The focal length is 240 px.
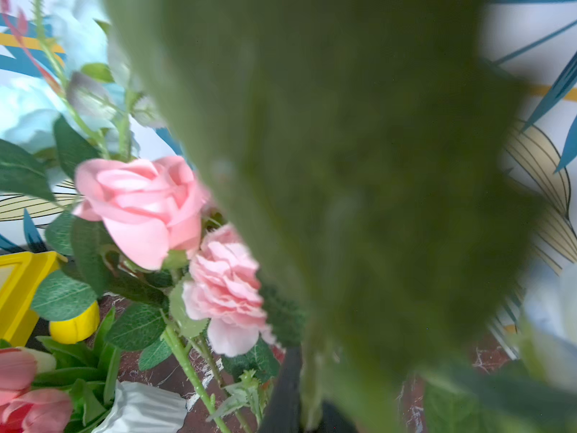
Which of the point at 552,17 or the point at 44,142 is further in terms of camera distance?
the point at 552,17

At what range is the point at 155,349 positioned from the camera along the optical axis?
186mm

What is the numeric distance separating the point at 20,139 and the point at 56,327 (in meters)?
0.18

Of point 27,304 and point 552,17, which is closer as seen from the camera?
point 552,17

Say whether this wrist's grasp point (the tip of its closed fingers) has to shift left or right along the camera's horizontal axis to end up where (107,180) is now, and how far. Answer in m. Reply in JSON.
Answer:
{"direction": "left", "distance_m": 0.091}

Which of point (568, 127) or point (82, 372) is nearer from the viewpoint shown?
point (82, 372)

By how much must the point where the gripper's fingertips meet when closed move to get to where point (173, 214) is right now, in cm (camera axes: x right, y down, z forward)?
(-6.3, -5.1, 2.8)

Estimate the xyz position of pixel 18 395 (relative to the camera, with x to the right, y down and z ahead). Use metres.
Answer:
(-0.189, 0.117, 0.186)

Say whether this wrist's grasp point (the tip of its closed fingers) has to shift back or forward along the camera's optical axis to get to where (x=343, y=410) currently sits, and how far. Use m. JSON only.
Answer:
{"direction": "back", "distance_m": 0.033}

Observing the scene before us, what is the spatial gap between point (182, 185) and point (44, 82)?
0.10 m

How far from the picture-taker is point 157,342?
0.608 ft

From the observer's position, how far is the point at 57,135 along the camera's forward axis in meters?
0.14

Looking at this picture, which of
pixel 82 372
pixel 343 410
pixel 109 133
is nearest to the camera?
pixel 343 410

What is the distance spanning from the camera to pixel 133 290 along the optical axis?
0.15 m

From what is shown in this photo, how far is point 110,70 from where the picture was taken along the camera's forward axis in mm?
142

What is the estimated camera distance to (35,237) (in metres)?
0.54

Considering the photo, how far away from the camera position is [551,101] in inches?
12.33

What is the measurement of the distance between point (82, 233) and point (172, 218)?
1.74 inches

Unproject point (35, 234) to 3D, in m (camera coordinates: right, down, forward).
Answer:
(-0.515, 0.035, 0.537)

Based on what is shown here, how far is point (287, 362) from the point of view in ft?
0.27

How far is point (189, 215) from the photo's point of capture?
0.13 m

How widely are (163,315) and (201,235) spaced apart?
2.76 inches

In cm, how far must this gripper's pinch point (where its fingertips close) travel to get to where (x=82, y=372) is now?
27.7

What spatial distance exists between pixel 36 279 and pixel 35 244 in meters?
0.14

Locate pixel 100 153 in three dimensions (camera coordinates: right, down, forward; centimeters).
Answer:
(-11.0, -3.4, 15.1)

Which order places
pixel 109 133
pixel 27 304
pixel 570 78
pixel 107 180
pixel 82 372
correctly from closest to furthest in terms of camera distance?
1. pixel 107 180
2. pixel 109 133
3. pixel 82 372
4. pixel 570 78
5. pixel 27 304

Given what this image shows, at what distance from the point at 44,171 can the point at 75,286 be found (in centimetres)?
7.5
